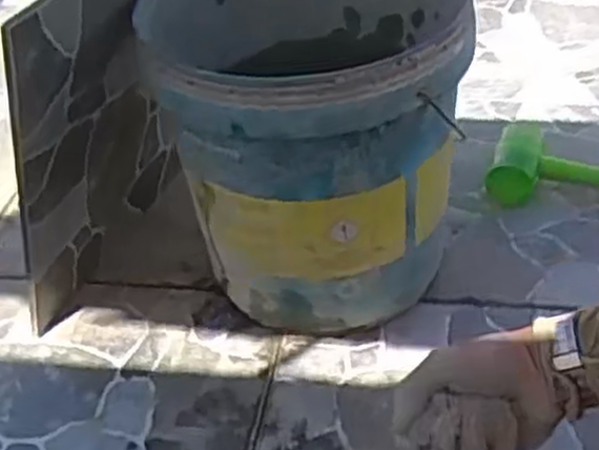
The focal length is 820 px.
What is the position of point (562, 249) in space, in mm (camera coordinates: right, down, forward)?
(300, 28, 925)

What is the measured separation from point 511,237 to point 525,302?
98 millimetres

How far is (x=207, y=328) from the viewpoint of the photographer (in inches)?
35.34

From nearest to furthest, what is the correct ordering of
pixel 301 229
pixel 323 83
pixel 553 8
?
1. pixel 323 83
2. pixel 301 229
3. pixel 553 8

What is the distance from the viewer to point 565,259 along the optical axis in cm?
91.4

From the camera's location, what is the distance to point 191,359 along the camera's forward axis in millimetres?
861

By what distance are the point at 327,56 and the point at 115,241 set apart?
0.328 m

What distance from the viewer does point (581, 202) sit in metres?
0.961

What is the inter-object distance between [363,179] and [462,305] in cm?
23.3

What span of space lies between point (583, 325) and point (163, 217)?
1.921 feet

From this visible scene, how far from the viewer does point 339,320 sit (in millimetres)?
838

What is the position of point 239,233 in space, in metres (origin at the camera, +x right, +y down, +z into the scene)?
(-0.057, 0.008, 0.794)

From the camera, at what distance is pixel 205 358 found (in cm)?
86.3

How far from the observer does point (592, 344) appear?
1.782 ft

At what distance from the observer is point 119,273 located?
37.57 inches

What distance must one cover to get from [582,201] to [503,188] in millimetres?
93

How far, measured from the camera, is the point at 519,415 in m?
0.565

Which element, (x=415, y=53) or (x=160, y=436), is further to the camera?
(x=160, y=436)

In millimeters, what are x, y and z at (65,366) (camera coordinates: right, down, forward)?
(-241, 146, 866)

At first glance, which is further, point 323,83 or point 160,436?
point 160,436

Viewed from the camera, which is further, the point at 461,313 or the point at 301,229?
the point at 461,313

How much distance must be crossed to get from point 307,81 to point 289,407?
33.2cm

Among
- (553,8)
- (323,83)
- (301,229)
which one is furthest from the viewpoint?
(553,8)
